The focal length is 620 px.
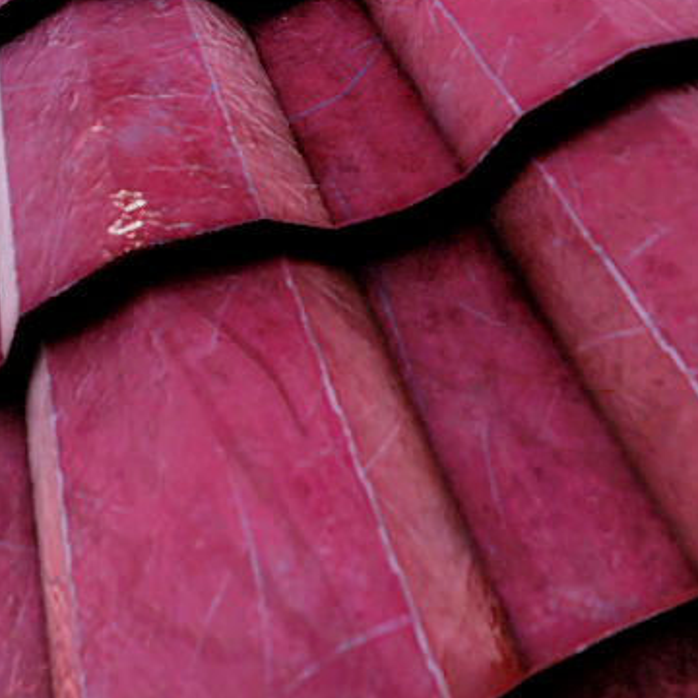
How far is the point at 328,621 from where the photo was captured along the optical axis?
0.47 meters

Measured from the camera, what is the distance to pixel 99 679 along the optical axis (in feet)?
1.66

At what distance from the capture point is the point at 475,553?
1.77 feet

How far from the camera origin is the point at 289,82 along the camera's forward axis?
86cm

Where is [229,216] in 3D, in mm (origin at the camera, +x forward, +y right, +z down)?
(658, -117, -135)

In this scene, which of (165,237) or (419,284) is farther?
(419,284)

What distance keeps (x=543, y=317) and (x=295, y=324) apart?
26cm

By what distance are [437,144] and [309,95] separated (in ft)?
0.68

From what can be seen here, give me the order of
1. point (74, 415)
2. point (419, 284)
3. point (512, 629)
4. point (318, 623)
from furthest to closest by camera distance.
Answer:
point (419, 284), point (74, 415), point (512, 629), point (318, 623)

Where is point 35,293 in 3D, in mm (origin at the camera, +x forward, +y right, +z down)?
(670, -307, -54)

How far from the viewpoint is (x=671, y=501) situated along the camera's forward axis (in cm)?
51

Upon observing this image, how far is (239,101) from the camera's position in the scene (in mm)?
785

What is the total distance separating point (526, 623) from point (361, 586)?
149mm

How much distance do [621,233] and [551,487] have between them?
10.1 inches

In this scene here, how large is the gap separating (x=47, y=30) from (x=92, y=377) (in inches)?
20.6

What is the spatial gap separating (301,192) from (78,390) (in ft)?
1.03

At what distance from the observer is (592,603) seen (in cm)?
51

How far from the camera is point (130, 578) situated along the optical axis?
1.73ft

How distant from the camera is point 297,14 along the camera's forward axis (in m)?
0.95

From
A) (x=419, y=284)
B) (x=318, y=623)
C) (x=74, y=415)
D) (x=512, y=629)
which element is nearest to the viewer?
(x=318, y=623)

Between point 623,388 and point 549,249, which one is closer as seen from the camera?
point 623,388

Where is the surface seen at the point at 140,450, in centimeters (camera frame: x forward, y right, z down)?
(58, -18, 9)

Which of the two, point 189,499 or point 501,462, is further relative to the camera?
point 501,462
